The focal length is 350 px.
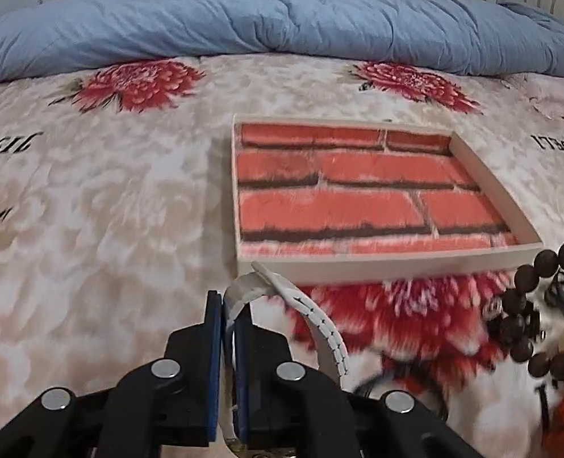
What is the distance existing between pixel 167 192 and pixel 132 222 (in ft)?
0.18

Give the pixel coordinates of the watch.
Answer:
(306,308)

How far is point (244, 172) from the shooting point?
1.277 feet

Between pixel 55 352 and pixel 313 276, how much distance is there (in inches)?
8.30

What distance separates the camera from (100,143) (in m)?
0.42

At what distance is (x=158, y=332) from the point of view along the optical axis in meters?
0.24

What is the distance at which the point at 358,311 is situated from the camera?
0.28 meters

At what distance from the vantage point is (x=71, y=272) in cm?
26.6

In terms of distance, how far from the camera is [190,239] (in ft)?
1.03

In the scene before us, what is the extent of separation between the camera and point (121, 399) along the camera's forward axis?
0.06 m

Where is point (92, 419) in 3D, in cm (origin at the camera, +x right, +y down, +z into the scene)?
(-4.1, 4.4, 6.2)

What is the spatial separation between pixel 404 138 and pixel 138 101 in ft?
1.40

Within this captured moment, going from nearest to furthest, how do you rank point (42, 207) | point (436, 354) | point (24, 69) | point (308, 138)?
point (436, 354) < point (42, 207) < point (308, 138) < point (24, 69)

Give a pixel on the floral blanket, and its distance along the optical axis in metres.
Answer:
[57,217], 0.312 metres

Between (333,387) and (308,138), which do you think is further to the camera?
(308,138)

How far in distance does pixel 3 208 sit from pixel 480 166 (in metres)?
0.60

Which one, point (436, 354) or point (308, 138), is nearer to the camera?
point (436, 354)

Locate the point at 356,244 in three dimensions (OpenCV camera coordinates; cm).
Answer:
(7.0, 1.4, 32.5)

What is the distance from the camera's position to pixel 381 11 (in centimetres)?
74.2

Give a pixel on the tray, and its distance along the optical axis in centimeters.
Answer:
(391, 266), 28.0 centimeters
